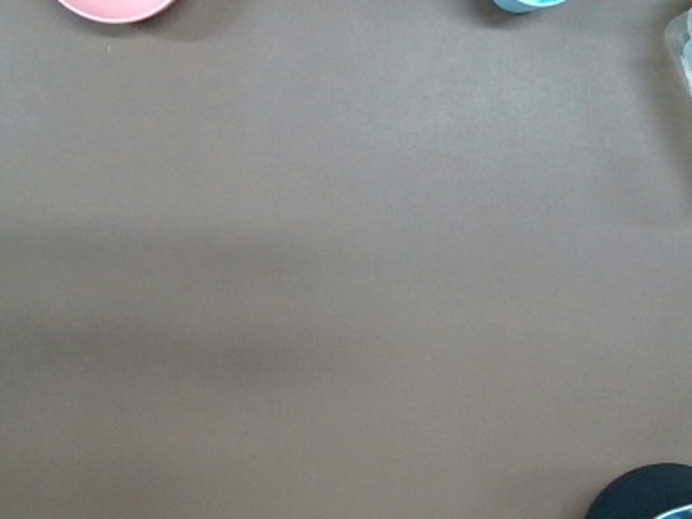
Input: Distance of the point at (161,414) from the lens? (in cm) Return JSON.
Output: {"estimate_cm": 65.9}
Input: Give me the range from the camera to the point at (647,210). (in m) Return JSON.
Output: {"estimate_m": 0.624}
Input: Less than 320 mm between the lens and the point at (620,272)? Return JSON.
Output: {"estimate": false}
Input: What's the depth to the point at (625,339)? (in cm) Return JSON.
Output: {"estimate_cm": 64.0}
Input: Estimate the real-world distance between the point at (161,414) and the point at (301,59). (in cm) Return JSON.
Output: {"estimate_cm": 34.9}
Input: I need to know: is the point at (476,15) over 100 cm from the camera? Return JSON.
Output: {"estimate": false}
